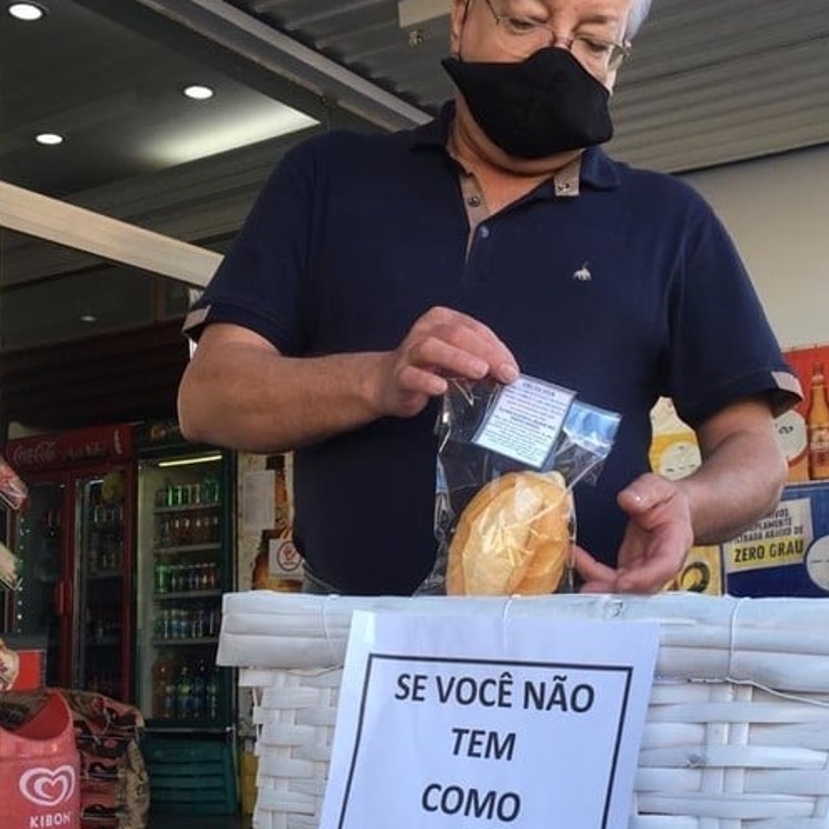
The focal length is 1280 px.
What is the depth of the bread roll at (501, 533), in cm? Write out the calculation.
Endpoints: (448, 548), (572, 548)
Physical span ≈ 9.4 cm
Span in the image = 572 - 448 = 124 px
Distance from the camera = focal length * physical span / span in the image = 1280 * 9.4 / 124 = 97.0 cm
